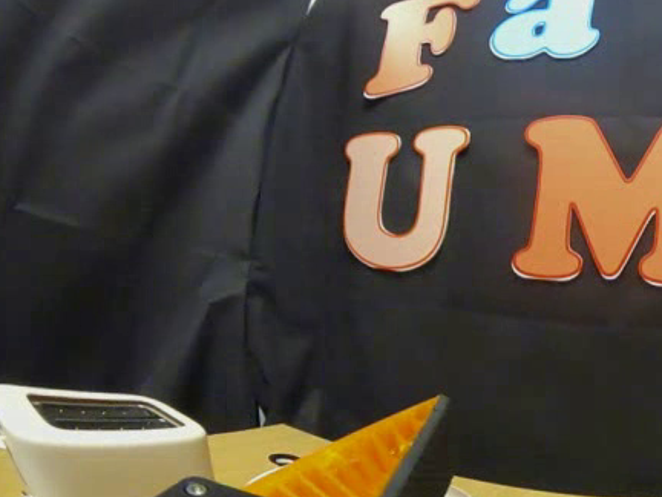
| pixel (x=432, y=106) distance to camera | 100 centimetres. |
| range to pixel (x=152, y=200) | 114 centimetres. |
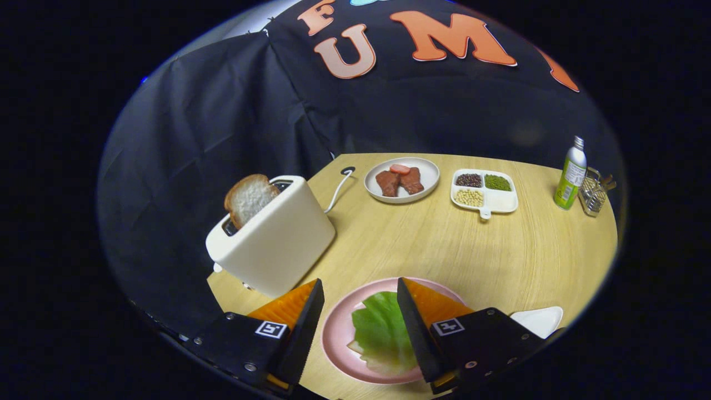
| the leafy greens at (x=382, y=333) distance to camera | 19 centimetres. |
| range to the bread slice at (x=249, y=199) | 26 centimetres. |
